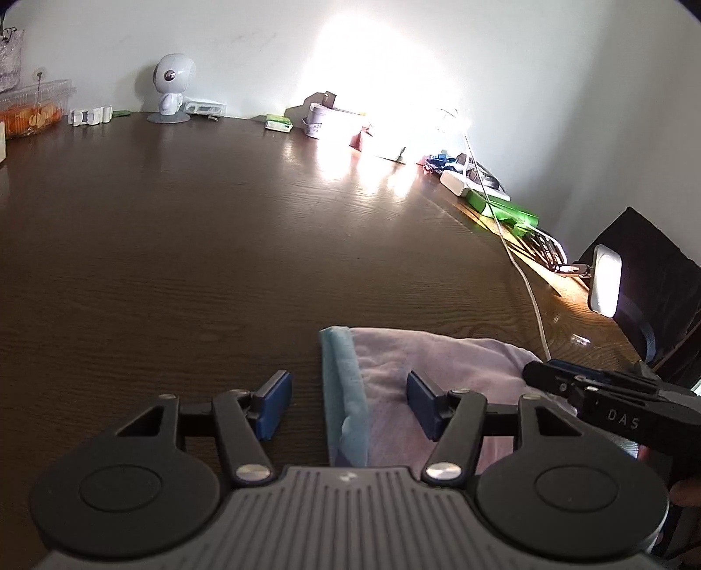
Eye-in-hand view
Question: How far does the dark worktop at pixel (218, 245) lie from the point of view of this shot, in cm?
Answer: 24.0 centimeters from the camera.

Question: Is the point at (181, 61) more remote from the camera than the point at (466, 137)? Write 1 for yes and 0 for no.
Answer: 0

Question: distance from camera to the point at (175, 144), in cm?
Answer: About 37.7 centimeters.

